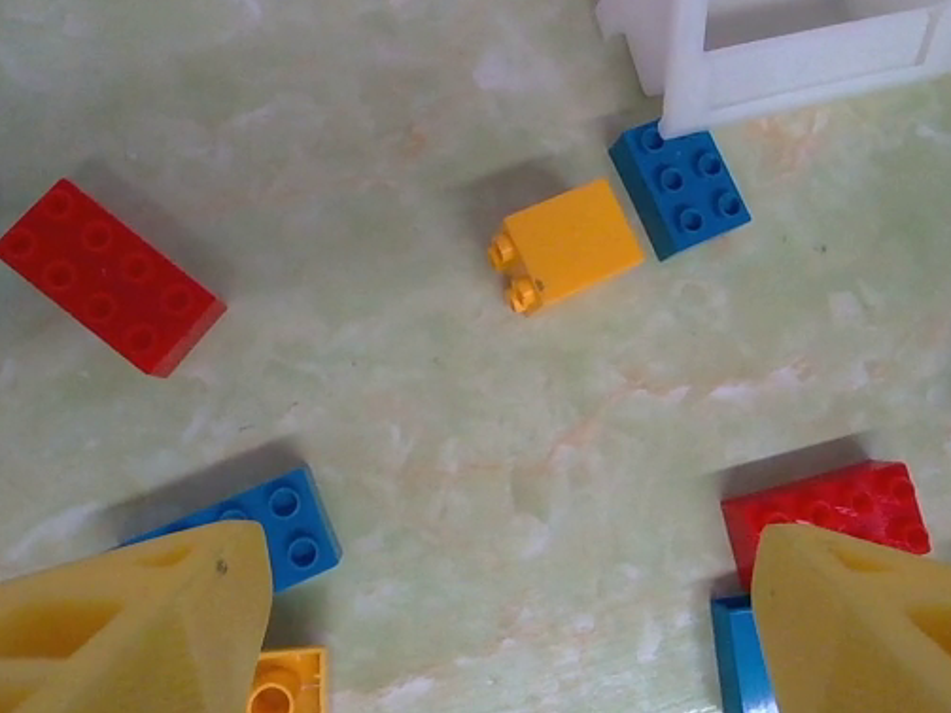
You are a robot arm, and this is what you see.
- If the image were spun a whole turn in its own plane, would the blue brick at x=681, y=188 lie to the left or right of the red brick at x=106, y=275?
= right
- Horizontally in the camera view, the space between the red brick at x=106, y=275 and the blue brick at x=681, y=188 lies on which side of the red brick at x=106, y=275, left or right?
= right
